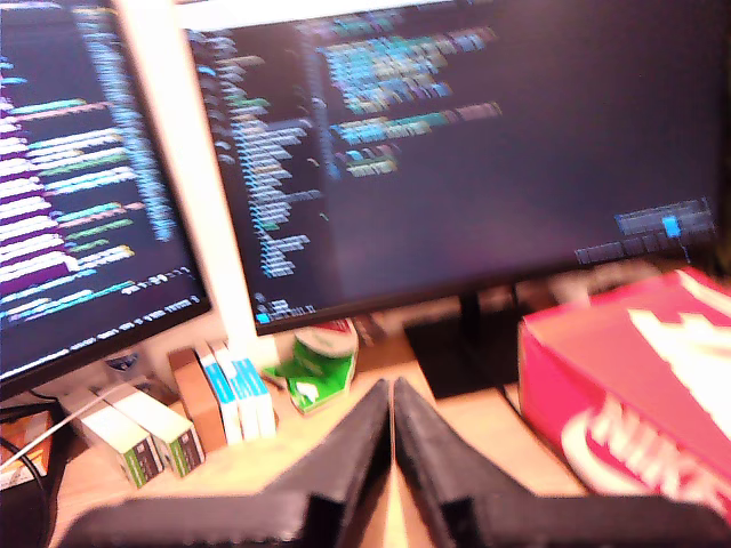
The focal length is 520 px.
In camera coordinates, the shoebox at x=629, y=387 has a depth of 40.6 centimeters.
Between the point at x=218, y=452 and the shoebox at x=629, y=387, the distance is 40.9 centimeters.
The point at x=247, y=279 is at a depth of 53.5 centimeters.
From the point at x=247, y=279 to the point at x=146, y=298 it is 10.8 centimeters.
